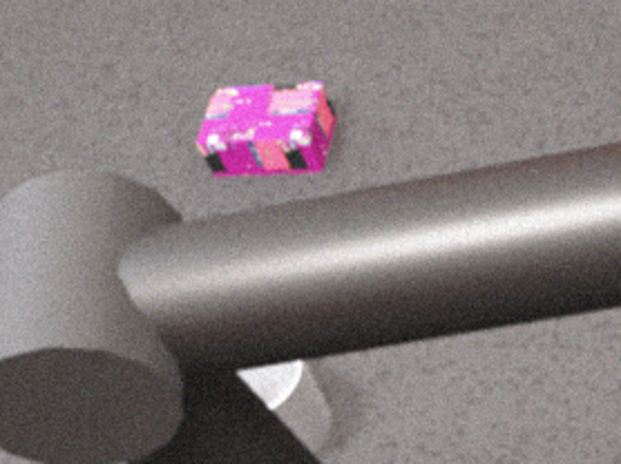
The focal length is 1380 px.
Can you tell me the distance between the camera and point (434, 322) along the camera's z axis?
0.527m

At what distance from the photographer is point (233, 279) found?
1.735 ft

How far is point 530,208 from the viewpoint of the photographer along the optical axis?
51.4 cm

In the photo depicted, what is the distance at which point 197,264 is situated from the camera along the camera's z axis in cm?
53.3

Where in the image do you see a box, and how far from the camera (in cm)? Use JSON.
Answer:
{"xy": [266, 130], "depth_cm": 143.4}

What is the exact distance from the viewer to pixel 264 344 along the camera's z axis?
21.06 inches

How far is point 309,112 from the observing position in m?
1.431

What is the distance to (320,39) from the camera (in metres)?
1.588
